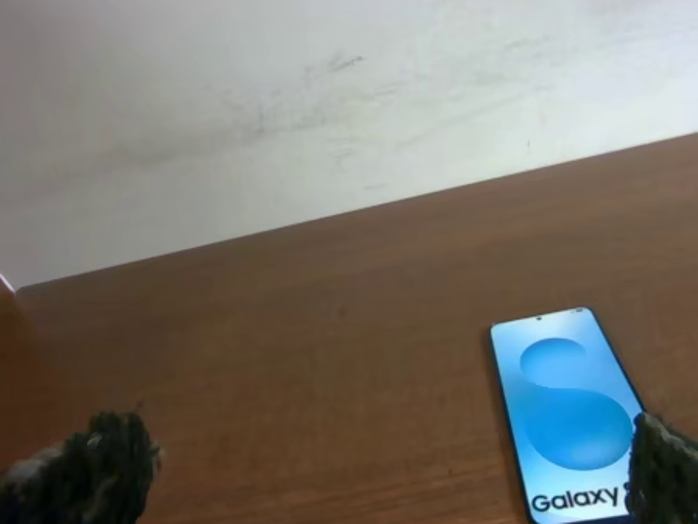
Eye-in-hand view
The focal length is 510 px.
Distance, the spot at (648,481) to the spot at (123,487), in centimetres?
9.2 cm.
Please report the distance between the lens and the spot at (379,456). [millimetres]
305 mm.
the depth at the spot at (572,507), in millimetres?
236 mm.
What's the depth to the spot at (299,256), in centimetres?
57.6 cm.
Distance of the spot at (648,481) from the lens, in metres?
0.086 m.
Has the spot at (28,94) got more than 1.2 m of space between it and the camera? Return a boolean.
False
